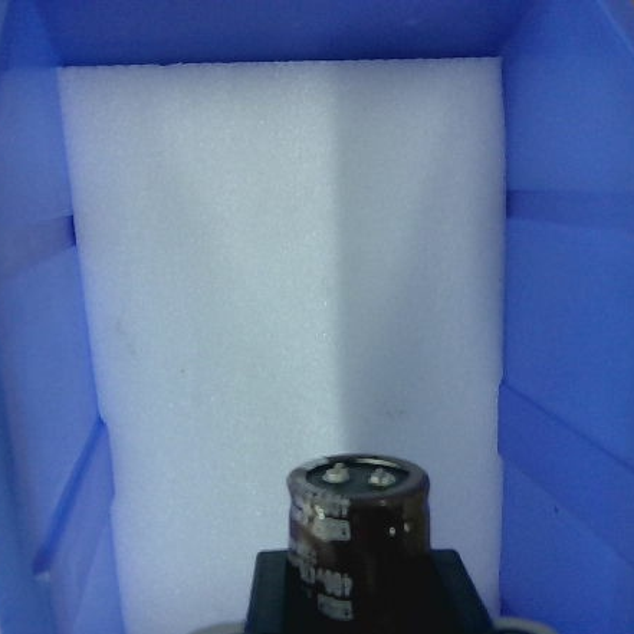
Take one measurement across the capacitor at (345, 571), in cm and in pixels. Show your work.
Actual size ≈ 3.0 cm
Edges: (287, 571), (428, 572)
Size in pixels = √((428 - 287)² + (572 - 571)²) = 141 px
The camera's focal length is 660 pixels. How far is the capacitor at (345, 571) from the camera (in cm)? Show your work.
Distance = focal length · actual size / size in pixels = 660 · 3.0 / 141 = 14.0 cm
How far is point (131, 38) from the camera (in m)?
0.248
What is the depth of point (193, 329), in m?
0.293
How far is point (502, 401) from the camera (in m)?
0.320
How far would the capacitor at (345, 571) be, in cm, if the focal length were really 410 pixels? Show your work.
Distance = focal length · actual size / size in pixels = 410 · 3.0 / 141 = 8.7 cm
